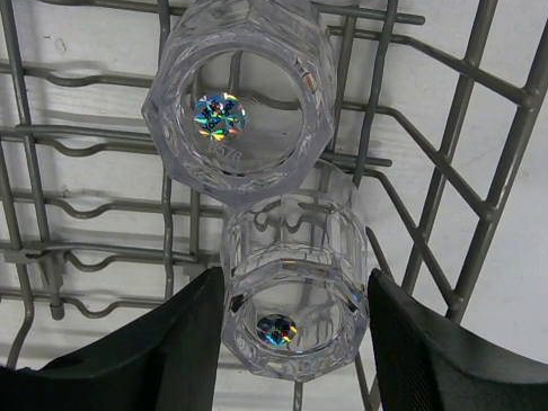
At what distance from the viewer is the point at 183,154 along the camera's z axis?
0.374 ft

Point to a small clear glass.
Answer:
(294, 287)

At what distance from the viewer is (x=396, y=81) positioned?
18.2cm

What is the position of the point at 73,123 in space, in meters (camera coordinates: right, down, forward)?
(-0.085, -0.035, 0.192)

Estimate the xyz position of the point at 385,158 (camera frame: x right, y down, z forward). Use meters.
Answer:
(0.050, -0.021, 0.198)

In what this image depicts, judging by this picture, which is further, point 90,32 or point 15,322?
point 15,322

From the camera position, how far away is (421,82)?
7.20 inches

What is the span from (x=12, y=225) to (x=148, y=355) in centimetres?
16.8

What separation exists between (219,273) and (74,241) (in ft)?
0.373

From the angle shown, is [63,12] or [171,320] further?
[63,12]

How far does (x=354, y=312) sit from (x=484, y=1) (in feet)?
0.316

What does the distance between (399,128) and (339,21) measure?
0.171 feet

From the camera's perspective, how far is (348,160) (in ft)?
0.629

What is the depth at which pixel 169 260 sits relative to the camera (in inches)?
8.70

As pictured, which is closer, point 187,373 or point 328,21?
point 187,373

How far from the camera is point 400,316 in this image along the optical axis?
9.6 centimetres

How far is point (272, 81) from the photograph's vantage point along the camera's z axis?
0.595 feet

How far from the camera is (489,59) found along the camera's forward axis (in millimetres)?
179
